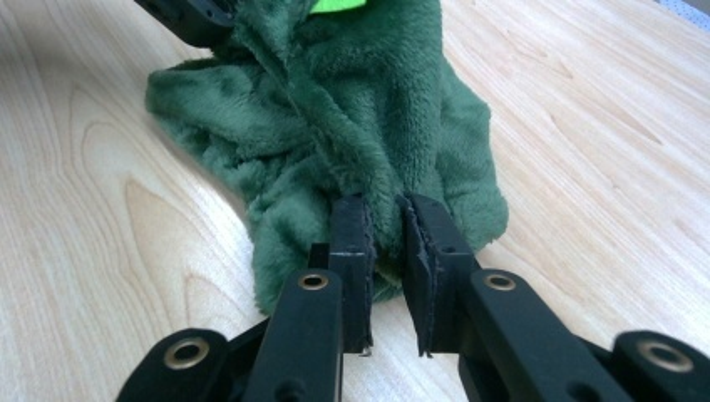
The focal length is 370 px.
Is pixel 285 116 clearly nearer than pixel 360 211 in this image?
No

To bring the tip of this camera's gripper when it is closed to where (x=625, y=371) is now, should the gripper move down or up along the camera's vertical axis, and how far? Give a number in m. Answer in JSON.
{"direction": "down", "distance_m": 0.019}

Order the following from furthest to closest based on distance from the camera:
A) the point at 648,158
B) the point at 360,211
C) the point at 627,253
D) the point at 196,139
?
the point at 648,158, the point at 627,253, the point at 196,139, the point at 360,211

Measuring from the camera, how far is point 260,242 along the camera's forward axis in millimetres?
117

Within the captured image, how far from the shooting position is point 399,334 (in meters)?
0.147

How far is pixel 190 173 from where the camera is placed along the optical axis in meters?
0.172

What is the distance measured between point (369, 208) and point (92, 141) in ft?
0.501

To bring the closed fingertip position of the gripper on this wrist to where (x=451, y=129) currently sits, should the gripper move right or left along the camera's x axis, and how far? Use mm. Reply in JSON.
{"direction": "right", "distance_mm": 25}

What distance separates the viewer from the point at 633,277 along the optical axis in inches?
7.06

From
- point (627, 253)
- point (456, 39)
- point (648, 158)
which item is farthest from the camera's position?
point (456, 39)

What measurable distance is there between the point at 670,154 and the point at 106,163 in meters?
0.326

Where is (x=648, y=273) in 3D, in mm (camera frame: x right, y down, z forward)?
(148, 37, 182)

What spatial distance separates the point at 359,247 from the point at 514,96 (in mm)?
210

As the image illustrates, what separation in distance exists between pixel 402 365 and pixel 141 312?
10.2 centimetres

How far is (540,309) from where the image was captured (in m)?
0.061

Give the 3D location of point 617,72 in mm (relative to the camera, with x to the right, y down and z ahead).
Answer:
(199, -97, 274)

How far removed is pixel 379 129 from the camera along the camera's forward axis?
117mm

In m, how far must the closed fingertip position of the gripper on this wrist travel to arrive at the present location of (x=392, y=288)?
0.039

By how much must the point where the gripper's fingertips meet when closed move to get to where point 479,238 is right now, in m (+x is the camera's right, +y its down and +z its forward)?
(0.033, 0.006, 0.008)

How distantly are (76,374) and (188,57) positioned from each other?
170 millimetres

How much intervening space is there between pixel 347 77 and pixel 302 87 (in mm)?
16

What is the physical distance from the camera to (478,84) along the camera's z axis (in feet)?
0.791

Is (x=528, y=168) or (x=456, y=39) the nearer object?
(x=528, y=168)

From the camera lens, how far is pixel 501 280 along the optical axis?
0.070 metres

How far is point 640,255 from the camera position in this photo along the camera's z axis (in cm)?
18.7

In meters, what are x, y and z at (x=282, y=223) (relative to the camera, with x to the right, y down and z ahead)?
(-0.023, 0.007, 0.116)

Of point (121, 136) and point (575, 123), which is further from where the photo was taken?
point (575, 123)
